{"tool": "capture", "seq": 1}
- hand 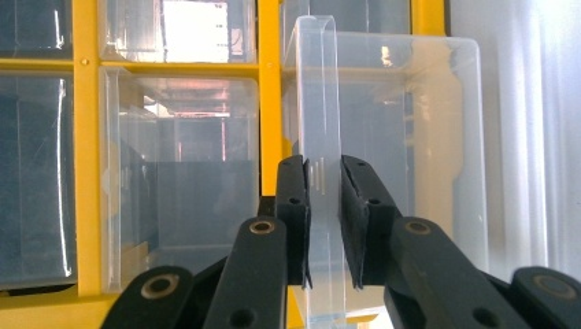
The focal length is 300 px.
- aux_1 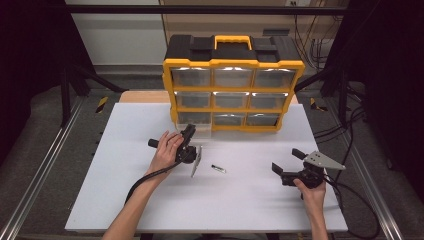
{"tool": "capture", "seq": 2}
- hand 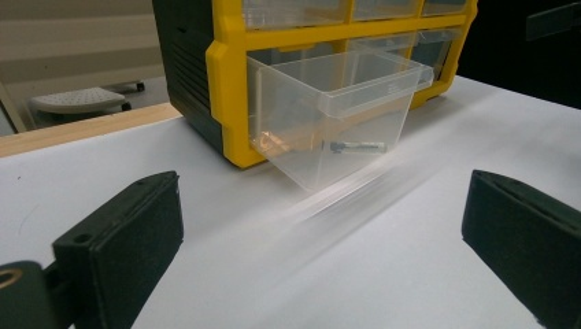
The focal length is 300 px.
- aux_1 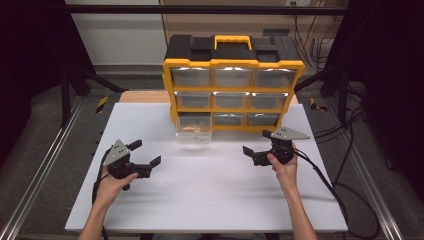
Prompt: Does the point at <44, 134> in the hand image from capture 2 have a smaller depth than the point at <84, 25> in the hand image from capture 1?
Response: no

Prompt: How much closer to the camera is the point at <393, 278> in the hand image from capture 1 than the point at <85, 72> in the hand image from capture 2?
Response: 105.9 cm

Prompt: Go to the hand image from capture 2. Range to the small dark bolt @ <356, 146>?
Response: 23.0 cm

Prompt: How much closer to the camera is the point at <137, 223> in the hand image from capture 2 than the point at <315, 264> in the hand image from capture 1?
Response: 2.4 cm

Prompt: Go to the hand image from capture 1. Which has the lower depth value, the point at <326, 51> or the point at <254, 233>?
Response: the point at <254, 233>

